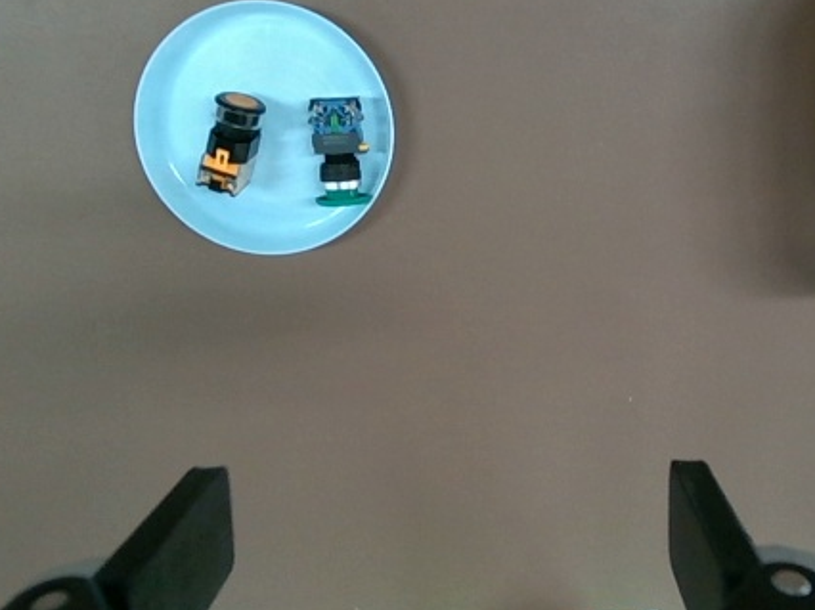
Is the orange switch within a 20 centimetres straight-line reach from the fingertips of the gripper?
nope
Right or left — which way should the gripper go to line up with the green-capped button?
left
